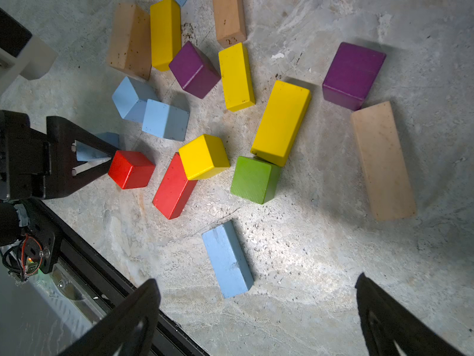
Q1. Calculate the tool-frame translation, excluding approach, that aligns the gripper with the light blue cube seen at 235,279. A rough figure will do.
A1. It's 2 centimetres left and 7 centimetres down.

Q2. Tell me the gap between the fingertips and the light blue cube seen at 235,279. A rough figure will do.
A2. 10 centimetres in a straight line.

